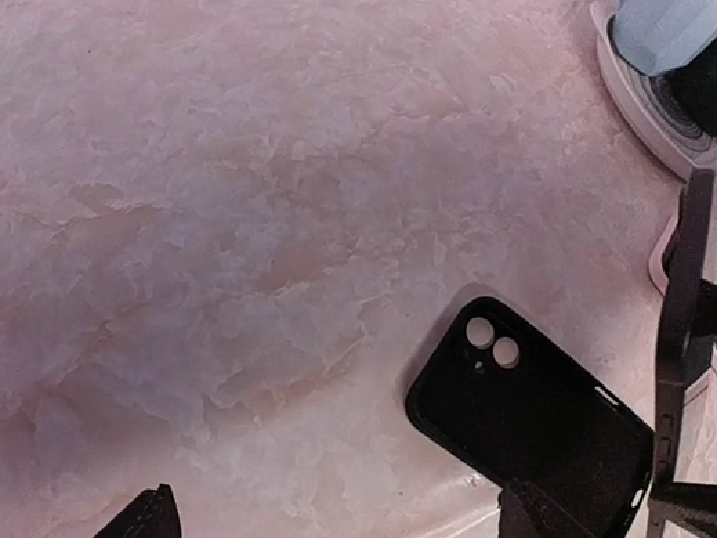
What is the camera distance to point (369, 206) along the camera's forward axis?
251 mm

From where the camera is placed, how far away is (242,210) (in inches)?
9.20

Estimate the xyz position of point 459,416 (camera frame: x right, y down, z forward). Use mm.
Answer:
(48, 70, 222)

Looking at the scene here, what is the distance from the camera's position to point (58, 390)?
183mm

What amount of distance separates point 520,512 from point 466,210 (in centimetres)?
20.0

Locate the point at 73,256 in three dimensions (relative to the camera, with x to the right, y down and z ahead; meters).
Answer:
(-0.135, -0.006, 0.205)

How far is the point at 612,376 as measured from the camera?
0.254 metres

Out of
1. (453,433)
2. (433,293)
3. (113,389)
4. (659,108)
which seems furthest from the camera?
(659,108)

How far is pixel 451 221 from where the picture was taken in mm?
260

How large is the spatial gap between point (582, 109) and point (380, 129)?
6.65 inches

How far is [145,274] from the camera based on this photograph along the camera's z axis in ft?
0.693

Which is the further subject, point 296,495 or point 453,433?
point 453,433

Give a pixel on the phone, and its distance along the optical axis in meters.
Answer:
(680,343), 0.090 meters

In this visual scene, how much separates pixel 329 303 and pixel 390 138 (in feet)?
0.341

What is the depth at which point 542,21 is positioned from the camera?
0.357 m

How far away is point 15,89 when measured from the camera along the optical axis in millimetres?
226

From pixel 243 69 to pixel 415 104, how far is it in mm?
104

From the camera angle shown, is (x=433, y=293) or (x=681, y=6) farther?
(x=681, y=6)
